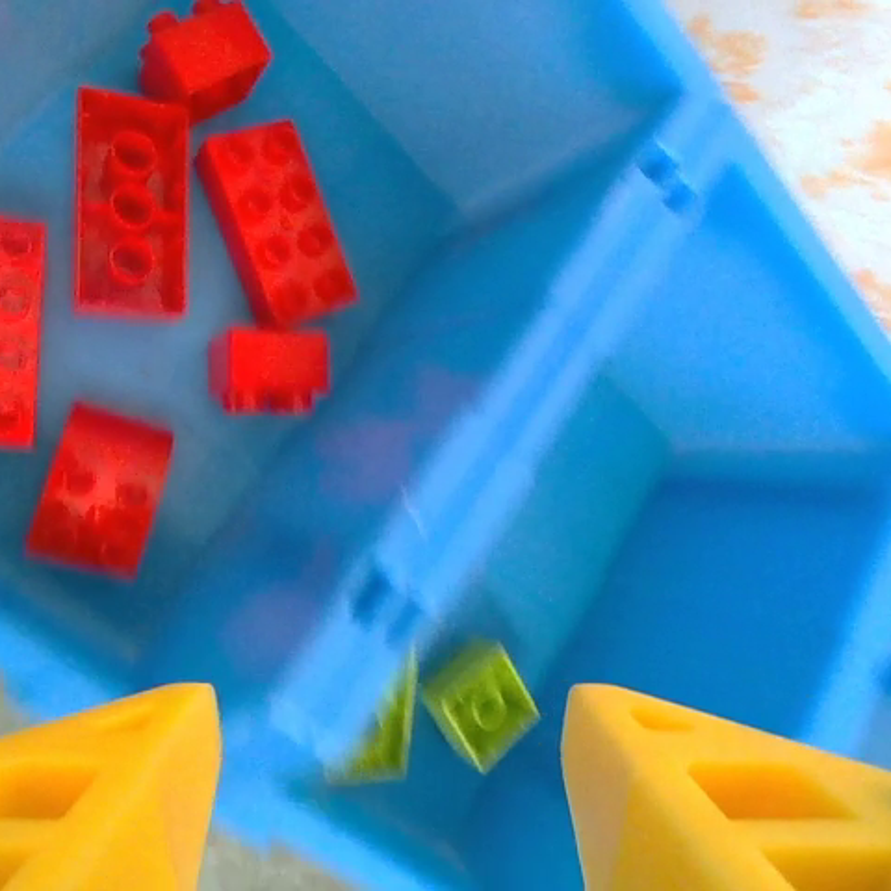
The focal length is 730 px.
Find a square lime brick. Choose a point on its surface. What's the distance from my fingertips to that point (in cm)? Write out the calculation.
Where the fingertips would meet: at (390, 717), depth: about 9.4 cm
Square lime brick: at (477, 700), depth: about 26.9 cm
Ahead = object depth - fingertip depth = 26.9 - 9.4 = 17.5 cm
Right of the fingertips: about 3.5 cm
Down from the fingertips: about 5.9 cm
Straight-line distance = sqrt(ahead^2 + right^2 + down^2) = sqrt(17.5^2 + 3.5^2 + 5.9^2) = 18.8 cm
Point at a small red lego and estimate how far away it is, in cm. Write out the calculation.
Location: (255, 171)
Edges: (240, 132), (310, 316)
Span in pixels = sqrt((310 - 240)^2 + (316 - 132)^2) = 197 px
Real span: about 6.2 cm
Depth = focal length * real span / span in pixels = 730 * 6.2 / 197 = 23.0 cm
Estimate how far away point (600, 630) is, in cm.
30.6
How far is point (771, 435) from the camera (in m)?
0.293
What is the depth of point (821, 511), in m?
0.265
